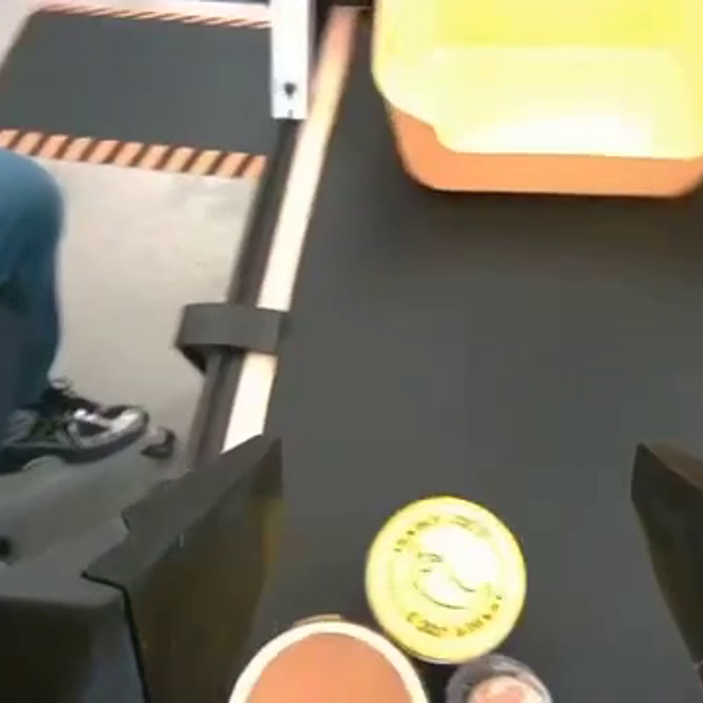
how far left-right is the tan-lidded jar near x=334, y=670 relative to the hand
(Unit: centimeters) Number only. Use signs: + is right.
-3.1

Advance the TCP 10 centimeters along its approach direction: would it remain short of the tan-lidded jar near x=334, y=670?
no

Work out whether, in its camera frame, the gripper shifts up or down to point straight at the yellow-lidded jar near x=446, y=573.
down

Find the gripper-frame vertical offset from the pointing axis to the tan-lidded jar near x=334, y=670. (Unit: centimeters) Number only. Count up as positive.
-9.8

